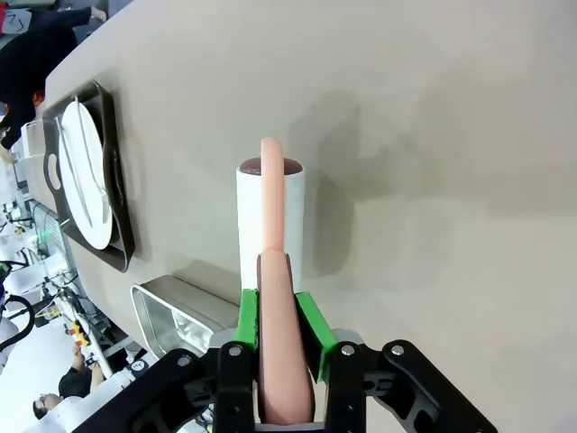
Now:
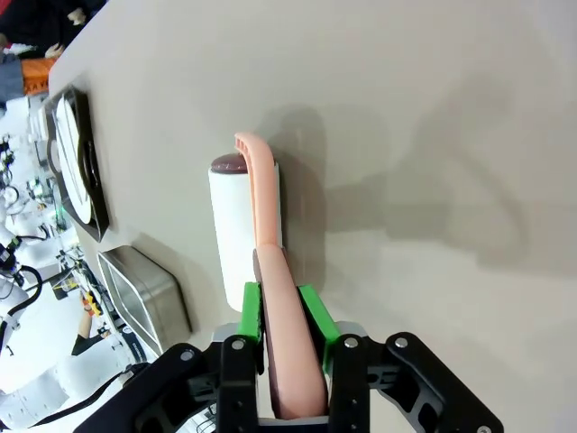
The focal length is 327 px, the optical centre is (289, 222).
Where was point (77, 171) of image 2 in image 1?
[91, 188]
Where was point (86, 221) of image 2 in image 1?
[99, 246]
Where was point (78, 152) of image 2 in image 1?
[104, 164]
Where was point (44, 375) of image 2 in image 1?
[45, 421]
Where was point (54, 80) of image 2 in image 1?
[56, 83]
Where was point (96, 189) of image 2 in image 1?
[122, 209]
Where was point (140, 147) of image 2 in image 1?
[211, 154]
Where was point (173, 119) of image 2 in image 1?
[285, 117]
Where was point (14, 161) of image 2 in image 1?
out of view
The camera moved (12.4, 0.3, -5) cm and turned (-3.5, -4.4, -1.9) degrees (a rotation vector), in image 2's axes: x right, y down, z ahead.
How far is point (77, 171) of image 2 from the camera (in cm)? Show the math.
Same point in image 1: (91, 188)
Lens distortion: too large to triangulate
Depth ≈ 55.6 cm
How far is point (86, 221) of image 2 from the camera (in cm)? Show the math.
Same point in image 1: (99, 246)
Lens distortion: too large to triangulate
Depth ≈ 57.4 cm
